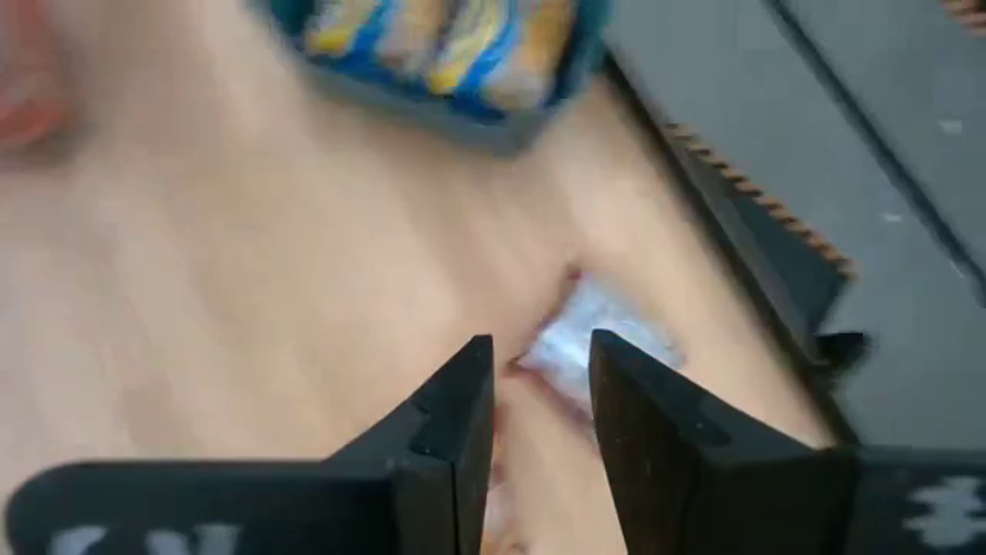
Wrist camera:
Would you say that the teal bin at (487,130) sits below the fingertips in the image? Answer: No.
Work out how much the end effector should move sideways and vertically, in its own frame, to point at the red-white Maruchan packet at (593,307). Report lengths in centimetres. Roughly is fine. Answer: To line the gripper up with the red-white Maruchan packet at (593,307) in its own frame, it should move 7 centimetres to the right and 11 centimetres down.
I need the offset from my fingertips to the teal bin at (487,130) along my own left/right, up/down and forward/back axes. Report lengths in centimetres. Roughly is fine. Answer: Move 2 centimetres to the left, 2 centimetres up and 37 centimetres forward.
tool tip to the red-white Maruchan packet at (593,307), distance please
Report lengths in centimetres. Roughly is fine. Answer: That's about 31 centimetres.
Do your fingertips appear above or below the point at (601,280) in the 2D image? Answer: In the 2D image, the fingertips are below the point at (601,280).
